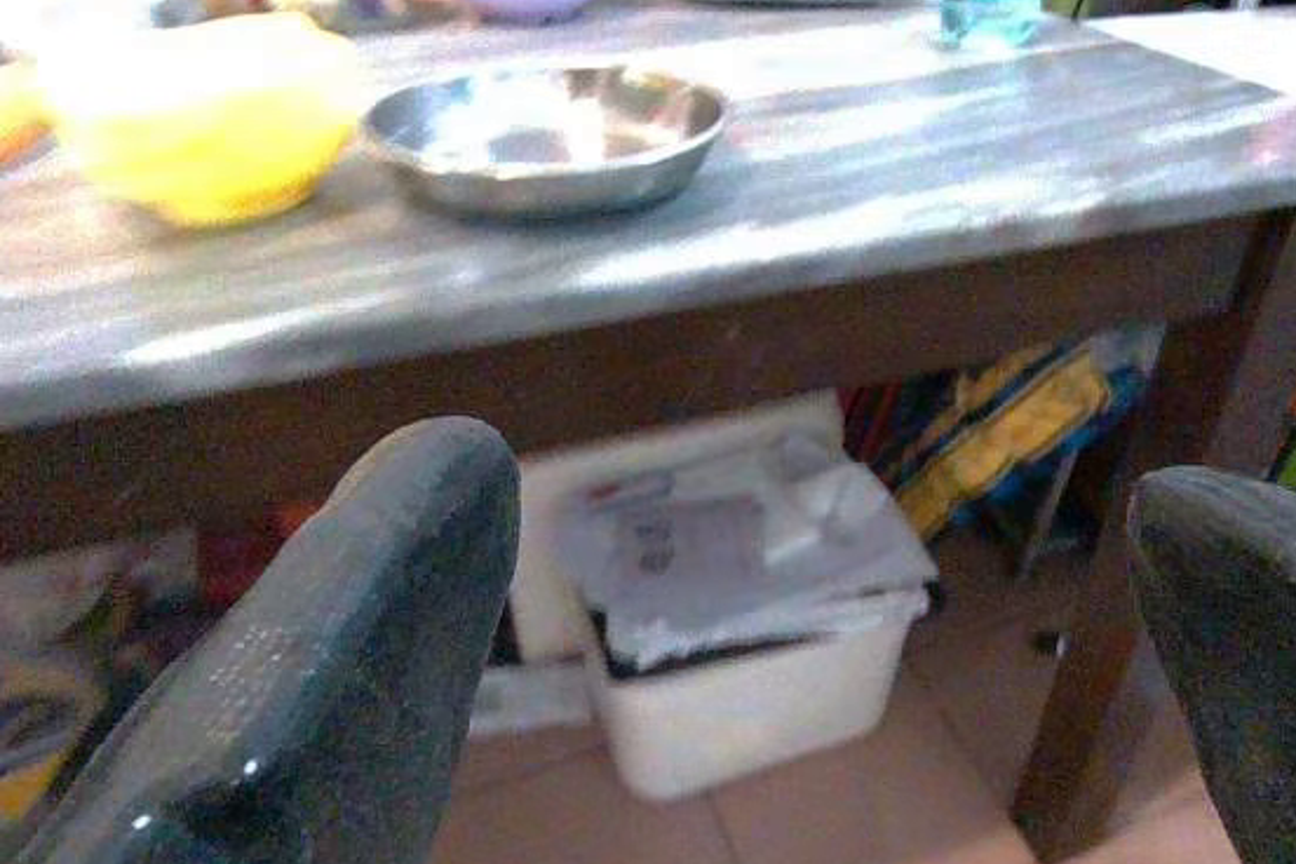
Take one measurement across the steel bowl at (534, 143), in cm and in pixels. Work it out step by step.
True size ≈ 13.3 cm
Opposite edges: (375, 150), (715, 137)
Size in pixels = sqrt((715 - 375)^2 + (150 - 137)^2) = 340 px
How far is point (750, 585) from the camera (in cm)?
83.6
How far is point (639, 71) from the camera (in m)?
0.456
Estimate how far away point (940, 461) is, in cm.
99.8
